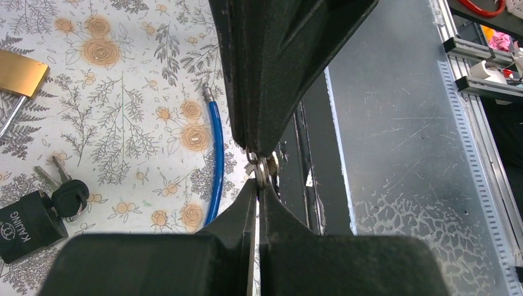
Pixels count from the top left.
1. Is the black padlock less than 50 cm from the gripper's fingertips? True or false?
True
